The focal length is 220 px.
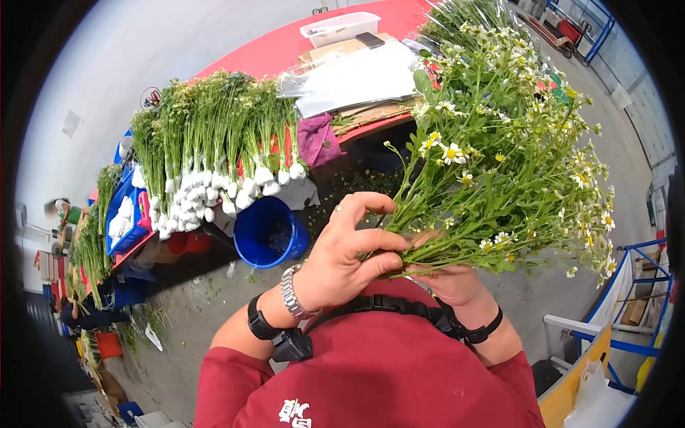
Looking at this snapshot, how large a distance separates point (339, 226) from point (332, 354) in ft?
0.565

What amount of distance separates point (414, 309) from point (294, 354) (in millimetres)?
201

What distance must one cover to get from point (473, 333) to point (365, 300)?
18.8cm

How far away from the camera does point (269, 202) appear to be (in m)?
1.115

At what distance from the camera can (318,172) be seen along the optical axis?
5.195ft

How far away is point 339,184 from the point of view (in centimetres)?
159.4

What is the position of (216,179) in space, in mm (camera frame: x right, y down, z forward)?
(-529, -175, 748)

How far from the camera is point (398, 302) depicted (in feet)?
1.094

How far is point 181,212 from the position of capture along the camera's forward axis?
755 millimetres

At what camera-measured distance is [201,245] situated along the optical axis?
150.7 centimetres

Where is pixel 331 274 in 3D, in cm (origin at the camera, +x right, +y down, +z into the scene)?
(-1.8, 5.1, 21.5)

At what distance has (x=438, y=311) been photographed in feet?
1.116

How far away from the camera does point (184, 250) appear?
4.884 feet

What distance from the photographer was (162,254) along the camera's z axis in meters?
1.399

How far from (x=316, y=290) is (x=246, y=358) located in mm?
169

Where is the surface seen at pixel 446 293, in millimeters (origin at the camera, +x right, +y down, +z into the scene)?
(117, 84, 237)

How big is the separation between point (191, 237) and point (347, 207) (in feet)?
5.378
